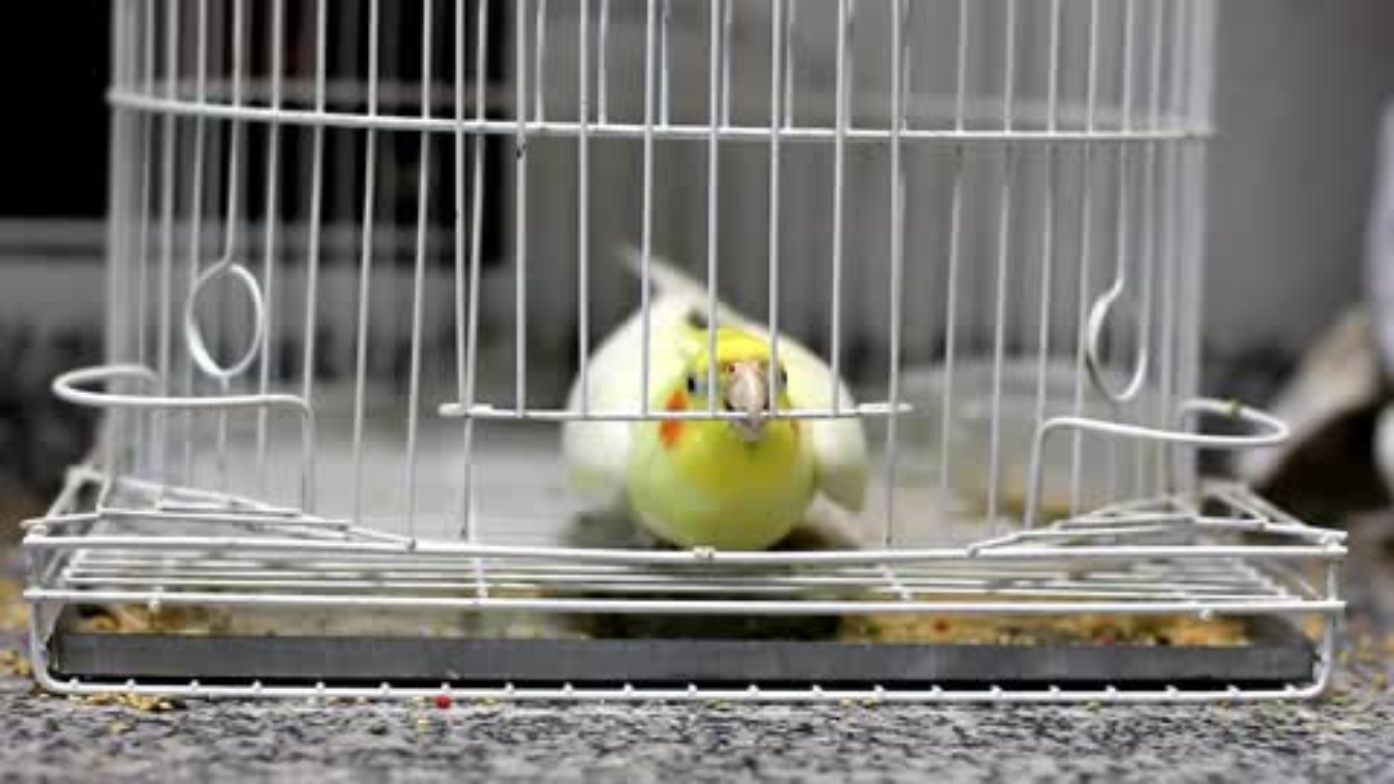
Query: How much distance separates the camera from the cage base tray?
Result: 85.9 centimeters.
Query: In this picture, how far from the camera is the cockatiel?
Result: 87.4 centimeters.
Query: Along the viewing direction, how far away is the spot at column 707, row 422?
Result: 87.4 centimeters.
